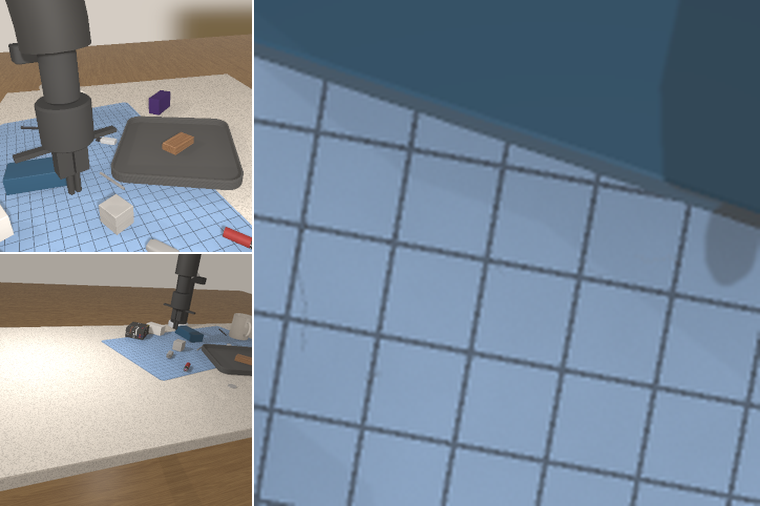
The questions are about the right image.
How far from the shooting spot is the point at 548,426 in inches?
8.76

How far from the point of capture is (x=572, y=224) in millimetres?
223

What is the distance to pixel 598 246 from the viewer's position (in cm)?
22.2

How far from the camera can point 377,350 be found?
227 millimetres

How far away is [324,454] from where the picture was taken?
0.749 ft
